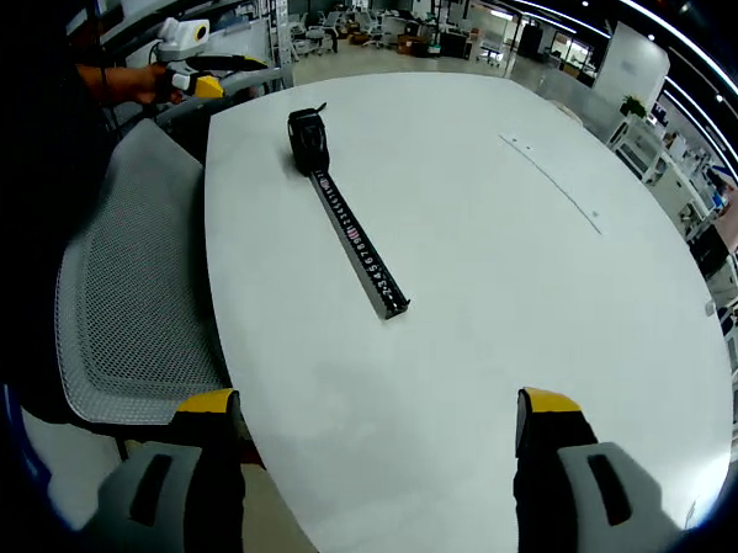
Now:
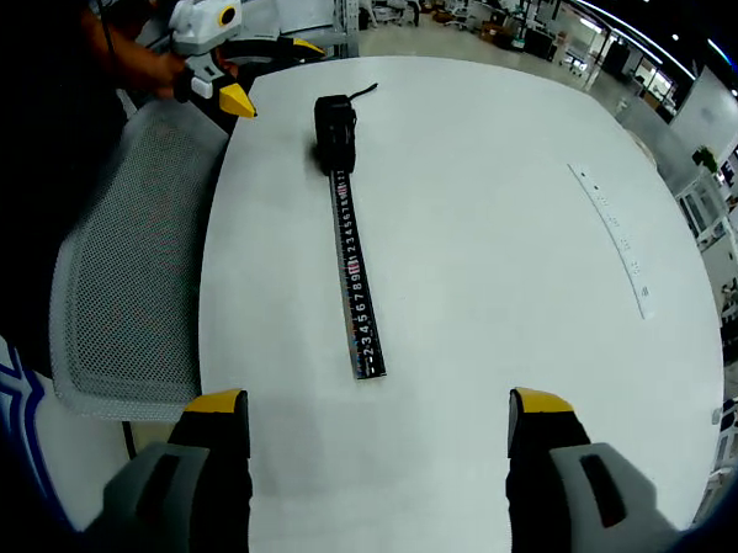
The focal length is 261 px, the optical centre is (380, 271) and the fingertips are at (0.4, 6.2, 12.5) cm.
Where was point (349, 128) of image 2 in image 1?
[322, 133]
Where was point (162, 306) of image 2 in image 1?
[170, 309]
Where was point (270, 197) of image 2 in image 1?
[260, 200]
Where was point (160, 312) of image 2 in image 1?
[170, 314]
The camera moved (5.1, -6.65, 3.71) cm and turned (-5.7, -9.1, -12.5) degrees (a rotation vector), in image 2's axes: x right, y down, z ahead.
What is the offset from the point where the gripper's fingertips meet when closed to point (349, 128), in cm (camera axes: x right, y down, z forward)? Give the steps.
Same point in image 1: (322, 133)
Lens distortion: noticeable, but triangulation still works here
Corrected for the turn = (322, 133) rotated by (5.7, 9.1, 12.5) degrees = (397, 95)
Shift in x = 397 - 349 = 48 px
Pixels from centre = 397 - 380 = 17 px
Depth = (focal length * move right - pixels from centre * move ahead) / shift = (261 * 5.1 - 17 * 3.71) / 48 = (1331.1 - 63.07) / 48 = 1268.03 / 48 = 26.4 cm
Right of the camera ~ -3.6 cm
Down from the camera ~ -16.3 cm
Offset = (right, down, depth) - fingertips = (-3.6, -16.3, 26.4) - (0.4, 6.2, 12.5) = (-4.0, -22.5, 13.9) cm
Would the fingertips close on that exact spot? no
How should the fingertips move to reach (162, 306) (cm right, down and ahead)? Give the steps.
Same point in image 1: (170, 309)
Lens distortion: too large to triangulate
Estimated depth ~ 21.3 cm
Right of the camera ~ -24.3 cm
Down from the camera ~ 3.8 cm
Offset = (right, down, depth) - fingertips = (-24.3, 3.8, 21.3) - (0.4, 6.2, 12.5) = (-24.7, -2.4, 8.8) cm
Would the fingertips close on that exact spot? no
